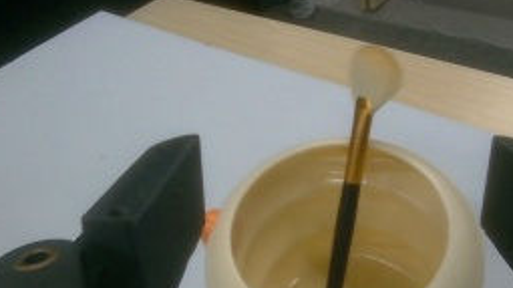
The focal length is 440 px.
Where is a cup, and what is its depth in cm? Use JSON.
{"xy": [399, 224], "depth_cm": 21.4}
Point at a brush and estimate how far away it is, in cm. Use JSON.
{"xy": [377, 71], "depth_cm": 17.1}
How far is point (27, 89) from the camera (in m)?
0.444
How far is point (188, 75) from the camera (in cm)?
42.8
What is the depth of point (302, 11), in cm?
187.7
